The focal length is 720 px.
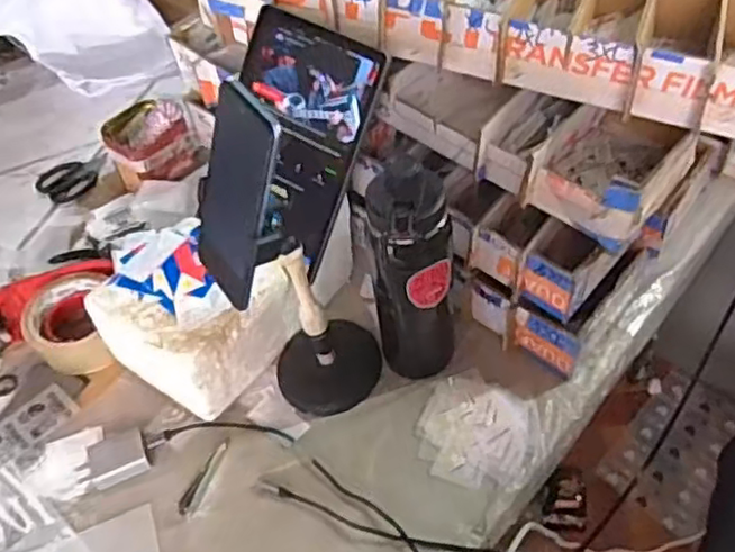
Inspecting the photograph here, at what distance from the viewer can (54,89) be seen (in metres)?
1.305

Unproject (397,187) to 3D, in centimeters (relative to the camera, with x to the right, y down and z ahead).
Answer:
(3.0, -7.8, 62.3)

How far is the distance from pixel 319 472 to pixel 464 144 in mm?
366

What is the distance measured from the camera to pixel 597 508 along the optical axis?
154.7cm

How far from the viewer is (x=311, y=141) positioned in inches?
30.04

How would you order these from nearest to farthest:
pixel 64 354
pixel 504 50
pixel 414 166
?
pixel 414 166 < pixel 504 50 < pixel 64 354

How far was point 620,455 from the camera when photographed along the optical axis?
1.578 meters

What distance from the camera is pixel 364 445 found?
791mm

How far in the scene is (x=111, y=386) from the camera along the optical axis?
884 mm

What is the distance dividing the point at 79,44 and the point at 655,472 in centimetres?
141.2

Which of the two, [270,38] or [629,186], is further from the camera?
[270,38]

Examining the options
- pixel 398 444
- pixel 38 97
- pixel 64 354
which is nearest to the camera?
pixel 398 444

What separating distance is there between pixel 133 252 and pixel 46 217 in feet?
1.099

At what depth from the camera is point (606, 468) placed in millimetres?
1580

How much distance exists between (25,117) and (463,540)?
0.982 metres

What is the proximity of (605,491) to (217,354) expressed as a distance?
110.6cm

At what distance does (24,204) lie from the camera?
1.124 m

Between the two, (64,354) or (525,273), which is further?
(64,354)

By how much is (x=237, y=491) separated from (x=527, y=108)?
49.1cm

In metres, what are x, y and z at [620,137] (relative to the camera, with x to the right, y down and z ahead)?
(0.288, -0.156, 0.767)

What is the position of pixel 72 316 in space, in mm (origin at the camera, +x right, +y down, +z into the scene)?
(-319, 38, 906)

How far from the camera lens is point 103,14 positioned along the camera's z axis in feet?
4.514

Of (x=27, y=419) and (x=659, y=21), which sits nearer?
(x=659, y=21)
